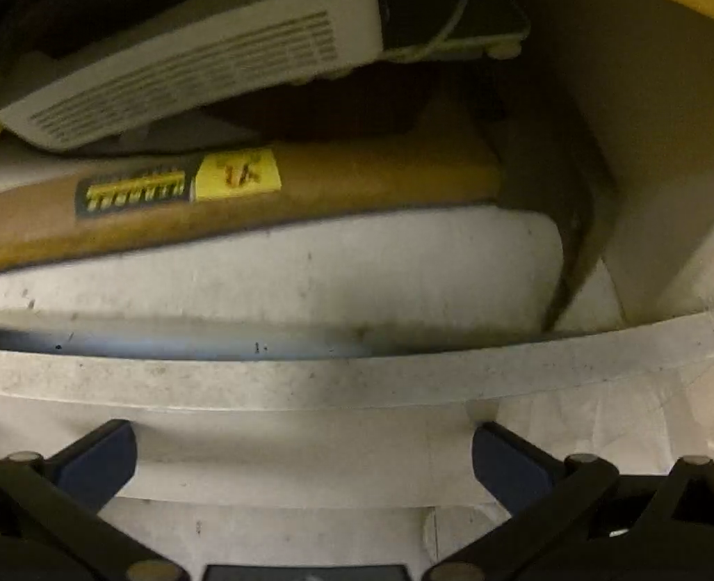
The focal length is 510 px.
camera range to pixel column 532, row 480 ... 3.9 in
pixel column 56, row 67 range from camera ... 5.8 in
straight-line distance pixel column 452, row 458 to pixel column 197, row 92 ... 5.7 in
